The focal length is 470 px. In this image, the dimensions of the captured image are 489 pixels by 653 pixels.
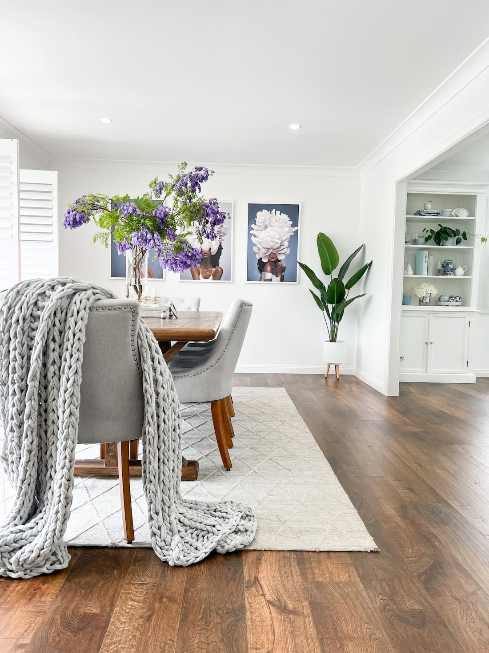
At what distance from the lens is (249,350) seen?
5.53 metres

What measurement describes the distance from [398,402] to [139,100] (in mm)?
3268

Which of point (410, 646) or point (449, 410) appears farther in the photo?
point (449, 410)

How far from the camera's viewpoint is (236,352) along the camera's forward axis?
252 cm

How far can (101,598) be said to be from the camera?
1.40 m

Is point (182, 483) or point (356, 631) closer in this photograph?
point (356, 631)

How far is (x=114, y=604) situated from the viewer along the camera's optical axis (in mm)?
1378

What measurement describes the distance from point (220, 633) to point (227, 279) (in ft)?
14.4

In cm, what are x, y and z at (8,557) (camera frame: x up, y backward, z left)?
(-74, -150, 76)

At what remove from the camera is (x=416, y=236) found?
5211mm

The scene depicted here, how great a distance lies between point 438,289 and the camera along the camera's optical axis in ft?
17.6

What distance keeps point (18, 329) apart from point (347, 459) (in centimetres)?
190

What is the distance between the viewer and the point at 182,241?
258 centimetres

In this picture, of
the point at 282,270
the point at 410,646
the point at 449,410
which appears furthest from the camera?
the point at 282,270

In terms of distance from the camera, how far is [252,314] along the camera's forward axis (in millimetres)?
5586

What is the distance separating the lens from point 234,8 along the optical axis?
2334 mm

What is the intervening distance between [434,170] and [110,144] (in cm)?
341

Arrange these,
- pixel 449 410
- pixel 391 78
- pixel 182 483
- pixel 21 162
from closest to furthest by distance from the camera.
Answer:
pixel 182 483
pixel 391 78
pixel 449 410
pixel 21 162

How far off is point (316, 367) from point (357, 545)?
152 inches

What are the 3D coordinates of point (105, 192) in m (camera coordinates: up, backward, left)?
(1.53, -5.39, 1.60)

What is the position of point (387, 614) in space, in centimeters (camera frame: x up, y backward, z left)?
(-83, -134, -41)

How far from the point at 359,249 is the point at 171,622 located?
446 centimetres

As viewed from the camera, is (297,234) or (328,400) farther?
(297,234)
